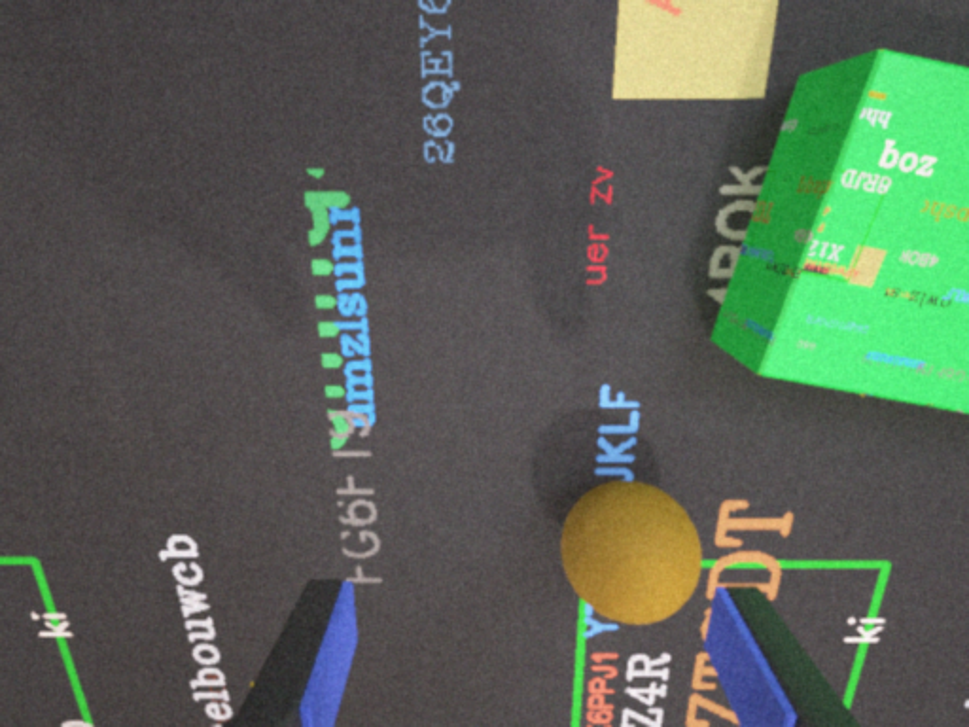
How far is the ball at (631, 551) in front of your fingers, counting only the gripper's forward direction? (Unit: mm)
Approximately 33 millimetres.
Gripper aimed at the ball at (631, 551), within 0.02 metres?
no
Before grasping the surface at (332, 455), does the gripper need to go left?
yes
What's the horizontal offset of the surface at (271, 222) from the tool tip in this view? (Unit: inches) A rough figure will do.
Approximately 3 inches left.
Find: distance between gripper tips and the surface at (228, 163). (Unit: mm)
My estimate: 135 millimetres.
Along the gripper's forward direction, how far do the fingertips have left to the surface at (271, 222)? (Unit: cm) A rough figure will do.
I'd say 7 centimetres.
